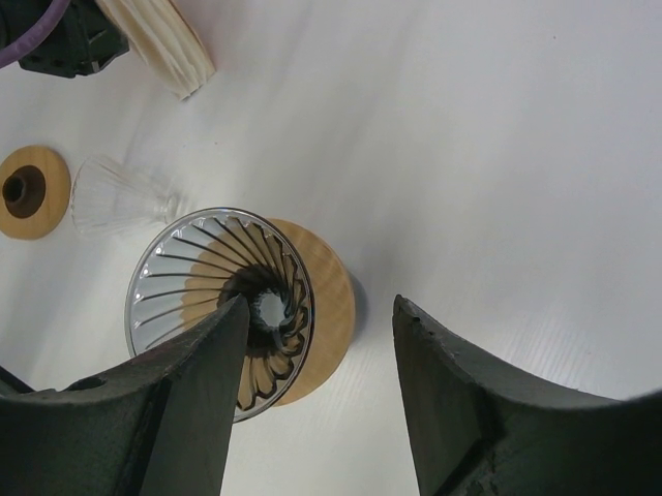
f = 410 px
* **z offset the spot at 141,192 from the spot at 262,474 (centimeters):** 7.3
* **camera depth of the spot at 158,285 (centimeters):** 23.3
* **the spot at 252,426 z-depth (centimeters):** 40.0
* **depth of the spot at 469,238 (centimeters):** 36.1
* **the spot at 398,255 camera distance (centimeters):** 37.7
